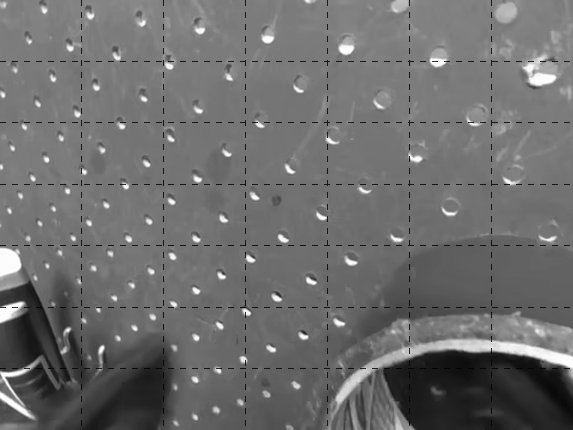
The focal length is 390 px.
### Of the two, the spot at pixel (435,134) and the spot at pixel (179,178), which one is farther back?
The spot at pixel (179,178).

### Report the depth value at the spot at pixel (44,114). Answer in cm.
Around 18.2 cm.

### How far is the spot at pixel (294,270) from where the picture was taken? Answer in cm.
Around 14.3 cm.

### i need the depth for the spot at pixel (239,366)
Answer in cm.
Around 17.4 cm.

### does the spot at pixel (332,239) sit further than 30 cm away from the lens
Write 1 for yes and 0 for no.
0

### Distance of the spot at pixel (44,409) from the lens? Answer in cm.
Around 6.9 cm.

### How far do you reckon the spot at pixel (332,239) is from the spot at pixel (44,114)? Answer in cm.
Around 14.5 cm.

